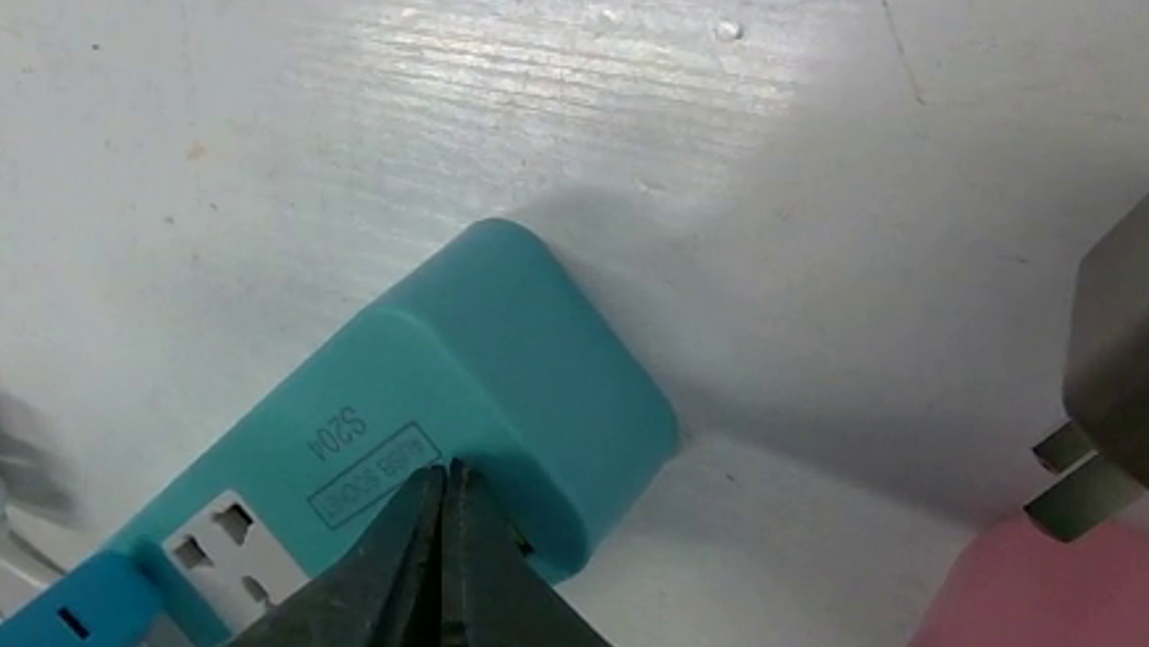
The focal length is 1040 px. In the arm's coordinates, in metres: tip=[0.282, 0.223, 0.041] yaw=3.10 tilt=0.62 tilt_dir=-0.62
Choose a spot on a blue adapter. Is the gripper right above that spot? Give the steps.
Blue adapter: pixel (482, 361)
Spot straight below the gripper: (552, 387)
Error right in the image ~ 0.002 m
Error up in the image ~ 0.019 m
Image right, in the arm's axes = (cos(yaw), sin(yaw)) = (cos(3.10), sin(3.10)) = (-0.999, 0.042)
Image up, in the arm's axes = (-sin(yaw), cos(yaw)) = (-0.042, -0.999)
Move = error right * image right + error up * image up = 0.002 * (-0.999, 0.042) + 0.019 * (-0.042, -0.999) = (-0.003, -0.019) m
Goal = tip + move = (0.282, 0.223) + (-0.003, -0.019) = (0.279, 0.204) m
Distance to move = sqrt((-0.003)**2 + (-0.019)**2) = 0.019 m
Lined up (within 0.02 m)? 0.019 < 0.02, so yes
